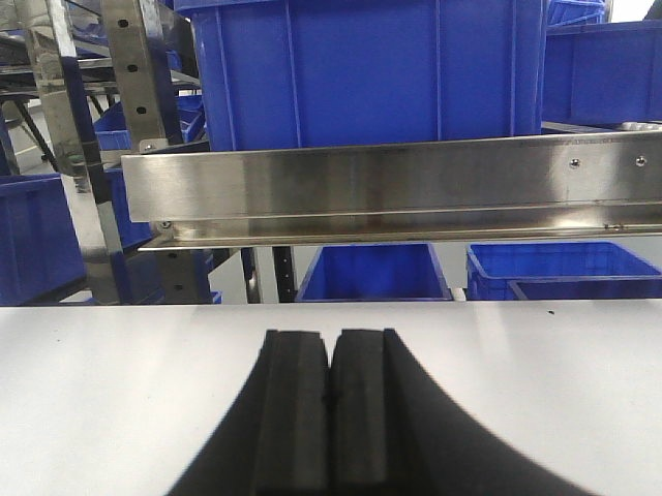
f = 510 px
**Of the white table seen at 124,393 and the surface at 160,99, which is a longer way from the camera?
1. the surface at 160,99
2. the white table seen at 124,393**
1.

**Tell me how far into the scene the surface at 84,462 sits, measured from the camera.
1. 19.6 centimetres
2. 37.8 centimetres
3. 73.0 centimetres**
2.

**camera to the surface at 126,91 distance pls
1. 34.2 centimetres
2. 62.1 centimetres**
2.

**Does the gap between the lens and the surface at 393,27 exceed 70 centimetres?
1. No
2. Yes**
1.

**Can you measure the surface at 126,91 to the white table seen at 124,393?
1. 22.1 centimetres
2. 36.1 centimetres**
2.

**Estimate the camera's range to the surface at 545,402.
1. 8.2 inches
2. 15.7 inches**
2.

